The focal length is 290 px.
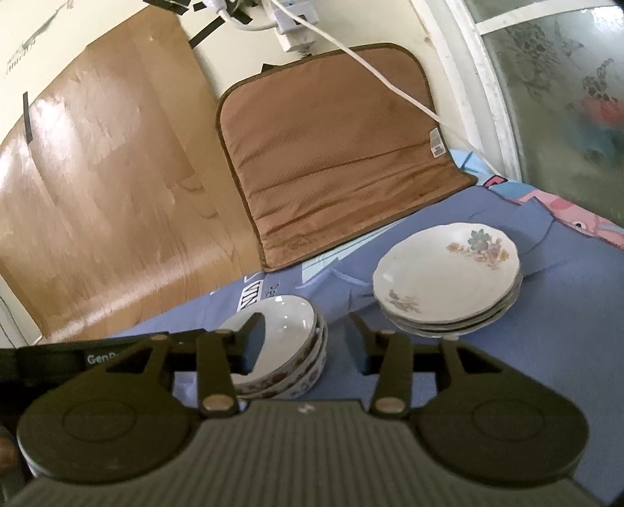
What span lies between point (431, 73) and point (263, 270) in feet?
1.57

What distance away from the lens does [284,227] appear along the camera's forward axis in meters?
0.49

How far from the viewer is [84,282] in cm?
51.5

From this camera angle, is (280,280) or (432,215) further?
(280,280)

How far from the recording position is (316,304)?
28.7 cm

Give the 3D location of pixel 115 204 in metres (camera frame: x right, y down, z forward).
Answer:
(-0.358, -0.089, 0.466)

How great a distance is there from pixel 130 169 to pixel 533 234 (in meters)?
0.60

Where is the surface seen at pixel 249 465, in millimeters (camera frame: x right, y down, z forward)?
(-9, 36, 38)

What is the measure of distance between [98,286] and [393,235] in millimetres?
598

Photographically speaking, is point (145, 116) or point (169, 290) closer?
point (145, 116)

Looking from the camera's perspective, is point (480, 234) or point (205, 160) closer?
point (480, 234)

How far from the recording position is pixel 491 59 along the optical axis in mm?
344

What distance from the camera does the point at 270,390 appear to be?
16.1cm

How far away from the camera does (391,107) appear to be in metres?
0.43

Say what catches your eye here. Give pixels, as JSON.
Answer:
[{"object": "white cable", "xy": [389, 84]}, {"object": "blue printed cloth", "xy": [546, 351]}]

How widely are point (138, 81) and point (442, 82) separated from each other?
1.838ft

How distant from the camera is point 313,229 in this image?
476mm

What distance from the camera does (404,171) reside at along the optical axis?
47.1 cm
